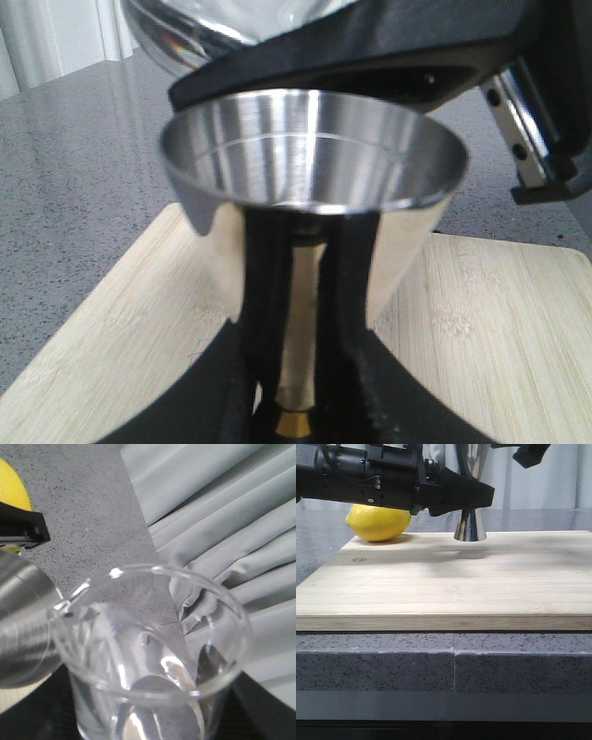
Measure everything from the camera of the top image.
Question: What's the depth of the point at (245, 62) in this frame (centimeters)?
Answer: Depth: 9.2 centimeters.

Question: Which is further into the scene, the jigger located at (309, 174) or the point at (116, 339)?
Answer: The point at (116, 339) is further away.

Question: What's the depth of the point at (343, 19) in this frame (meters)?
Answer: The depth is 0.092 meters.

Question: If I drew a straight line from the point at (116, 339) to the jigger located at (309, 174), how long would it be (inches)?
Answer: It's about 6.5 inches.

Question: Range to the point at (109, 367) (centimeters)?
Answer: Somewhere near 20.4 centimeters.

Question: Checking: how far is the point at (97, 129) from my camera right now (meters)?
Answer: 0.503 meters from the camera.

